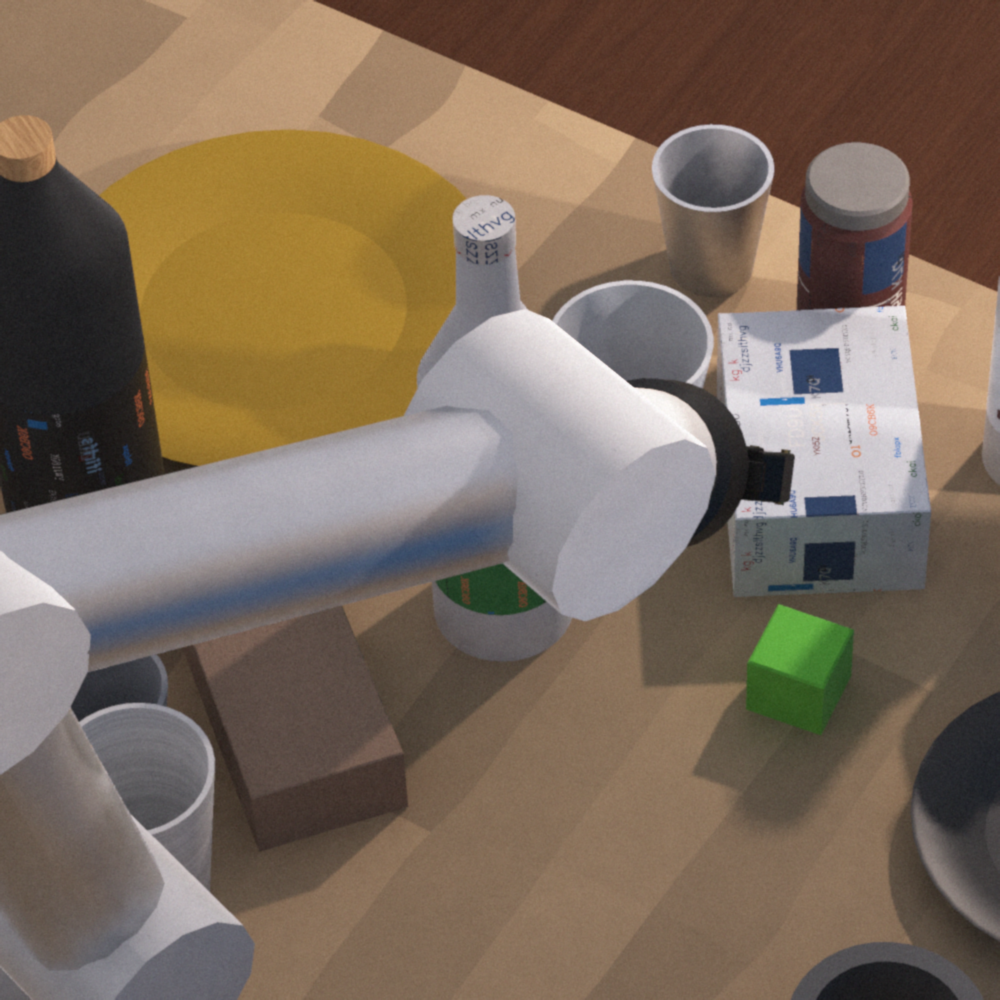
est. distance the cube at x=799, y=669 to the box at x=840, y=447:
13 centimeters
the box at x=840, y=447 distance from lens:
206 centimeters
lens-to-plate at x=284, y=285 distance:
224 centimeters
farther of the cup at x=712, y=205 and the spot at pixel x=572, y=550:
the cup at x=712, y=205
